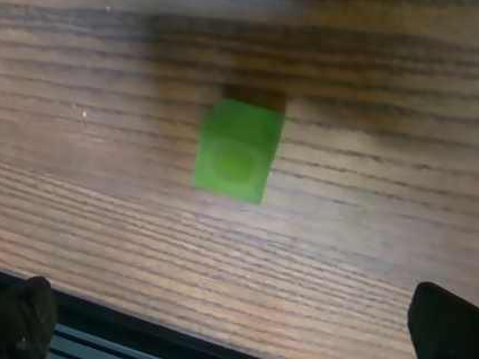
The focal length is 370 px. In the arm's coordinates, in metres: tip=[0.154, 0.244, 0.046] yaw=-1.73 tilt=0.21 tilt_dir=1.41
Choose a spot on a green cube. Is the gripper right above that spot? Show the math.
Green cube: pixel (237, 150)
Going straight down, the gripper lands at: (265, 187)
Gap right in the image ≈ -0.007 m
Gap up in the image ≈ 0.026 m
Image right, in the arm's axes = (cos(yaw), sin(yaw)) = (cos(-1.73), sin(-1.73)) = (-0.159, -0.987)
Image up, in the arm's axes = (-sin(yaw), cos(yaw)) = (0.987, -0.159)
Move = gap right · image right + gap up · image up = -0.007 · (-0.159, -0.987) + 0.026 · (0.987, -0.159) = (0.027, 0.003) m
Goal = tip + move = (0.154, 0.244) + (0.027, 0.003) = (0.181, 0.247) m
Length of the move = √(0.027² + 0.003²) = 0.027 m
Lined up (within 0.02 m)? 0.027 ≥ 0.02, so no
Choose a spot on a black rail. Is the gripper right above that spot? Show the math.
Black rail: pixel (96, 352)
Going straight down, the gripper lands at: (265, 187)
Gap right in the image ≈ -0.097 m
Gap up in the image ≈ -0.127 m
Image right, in the arm's axes = (cos(yaw), sin(yaw)) = (cos(-1.73), sin(-1.73)) = (-0.159, -0.987)
Image up, in the arm's axes = (-sin(yaw), cos(yaw)) = (0.987, -0.159)
Move = gap right · image right + gap up · image up = -0.097 · (-0.159, -0.987) + (-0.127) · (0.987, -0.159) = (-0.110, 0.116) m
Goal = tip + move = (0.154, 0.244) + (-0.110, 0.116) = (0.044, 0.360) m
Length of the move = √((-0.110)² + 0.116²) = 0.160 m
Lined up (within 0.02 m)? 0.160 ≥ 0.02, so no
